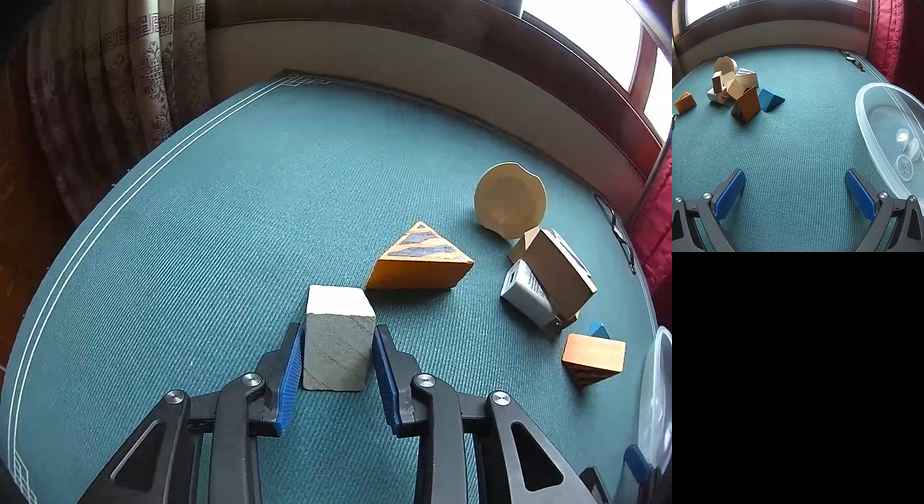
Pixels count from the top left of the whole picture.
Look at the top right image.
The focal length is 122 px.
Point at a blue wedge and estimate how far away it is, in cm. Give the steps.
Pixel: (769, 99)
Edge pixels: (763, 111), (774, 92)
Apparent size = sqrt((774 - 763)^2 + (111 - 92)^2) = 22 px
Physical size: about 3.0 cm
Distance = focal length * physical size / apparent size = 122 * 3.0 / 22 = 16.6 cm
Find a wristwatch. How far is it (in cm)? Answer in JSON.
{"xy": [853, 59], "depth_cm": 29.7}
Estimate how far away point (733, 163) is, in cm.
12.0
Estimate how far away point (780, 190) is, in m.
0.105
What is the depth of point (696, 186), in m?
0.099
